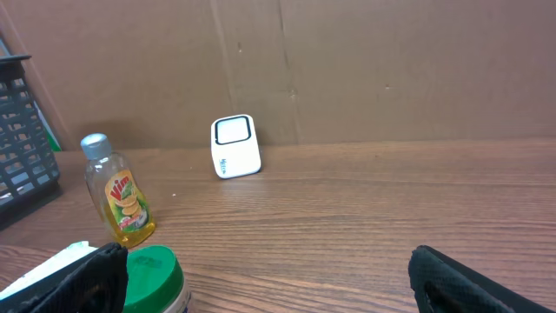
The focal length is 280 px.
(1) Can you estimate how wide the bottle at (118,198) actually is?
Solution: About 2.5 in
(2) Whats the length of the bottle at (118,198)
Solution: About 6.5 in
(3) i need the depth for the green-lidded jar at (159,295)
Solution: About 8.9 in
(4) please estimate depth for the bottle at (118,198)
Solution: About 15.0 in
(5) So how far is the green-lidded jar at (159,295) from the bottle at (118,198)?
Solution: About 8.0 in
